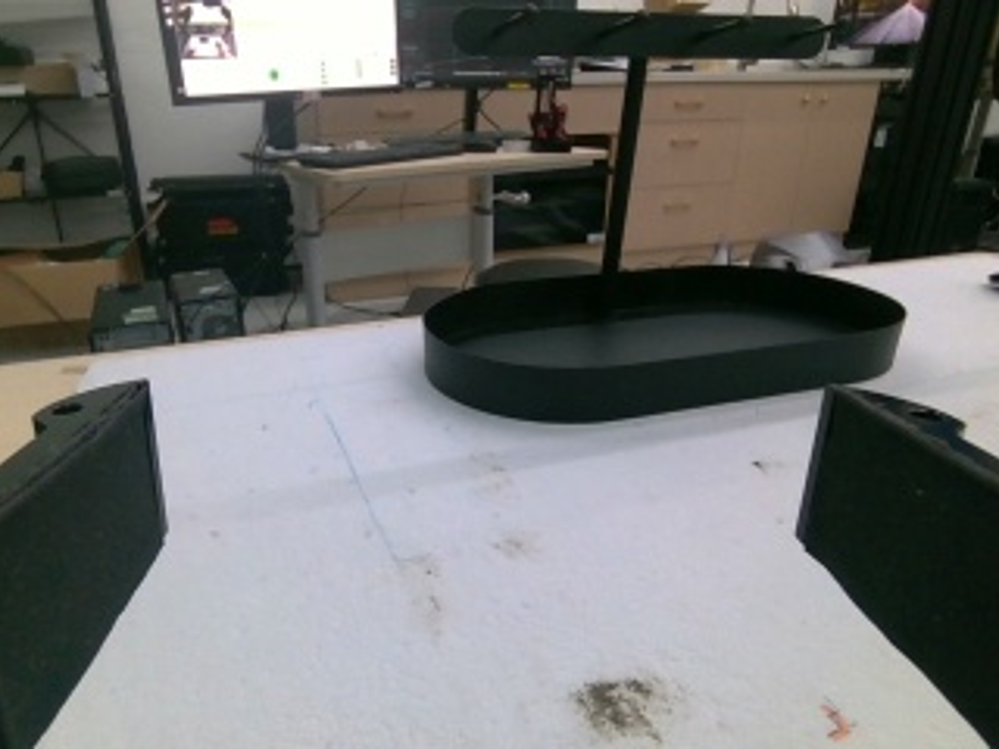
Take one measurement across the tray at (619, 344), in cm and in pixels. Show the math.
Real size ≈ 25.8 cm
Edges: (425, 358), (901, 327)
Apparent size = √((901 − 425)² + (358 − 327)²) = 477 px
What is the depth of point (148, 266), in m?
2.742
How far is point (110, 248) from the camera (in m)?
2.469
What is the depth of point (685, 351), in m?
0.420
